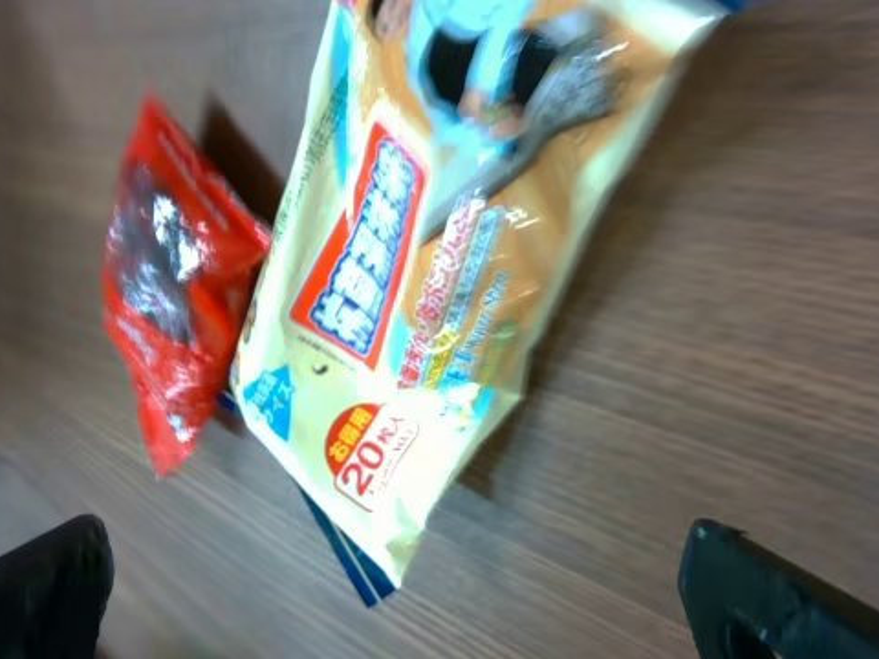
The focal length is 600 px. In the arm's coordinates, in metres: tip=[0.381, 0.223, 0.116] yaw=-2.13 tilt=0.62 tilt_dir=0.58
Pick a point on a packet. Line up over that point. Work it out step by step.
Packet: pixel (488, 99)
Going straight down, the gripper lands at: (604, 375)
Gap right in the image ≈ -0.021 m
Gap up in the image ≈ 0.082 m
Image right, in the arm's axes = (cos(yaw), sin(yaw)) = (cos(-2.13), sin(-2.13)) = (-0.531, -0.848)
Image up, in the arm's axes = (-sin(yaw), cos(yaw)) = (0.848, -0.531)
Move = gap right × image right + gap up × image up = -0.021 × (-0.531, -0.848) + 0.082 × (0.848, -0.531) = (0.081, -0.026) m
Target = tip + move = (0.381, 0.223) + (0.081, -0.026) = (0.462, 0.197) m
Distance to move = √(0.081² + (-0.026)²) = 0.085 m
Lined up before moving (within 0.02 m)? 0.085 ≥ 0.02, so no
